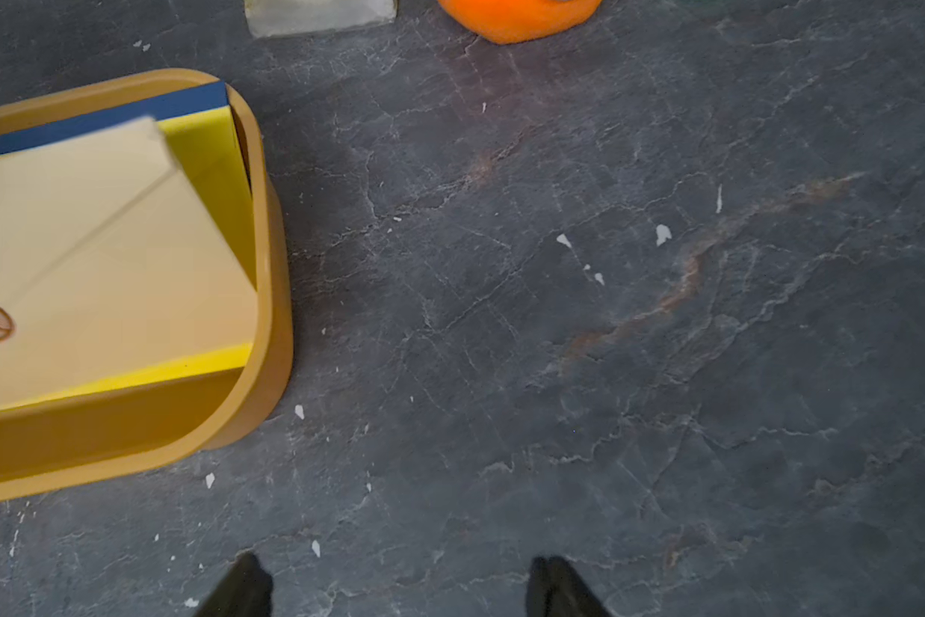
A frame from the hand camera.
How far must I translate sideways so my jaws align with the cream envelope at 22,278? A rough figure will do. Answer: left by 6 in
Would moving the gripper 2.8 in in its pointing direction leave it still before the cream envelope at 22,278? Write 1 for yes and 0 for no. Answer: 1
